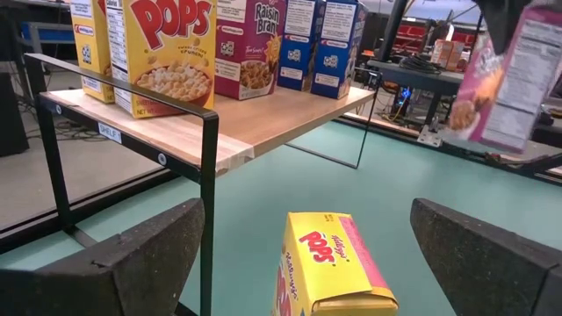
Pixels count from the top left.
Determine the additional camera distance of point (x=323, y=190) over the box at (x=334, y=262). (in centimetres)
About 31.8 centimeters further away.
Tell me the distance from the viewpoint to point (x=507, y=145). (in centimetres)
About 25.5 centimeters.
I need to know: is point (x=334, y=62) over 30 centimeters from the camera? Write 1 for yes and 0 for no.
1
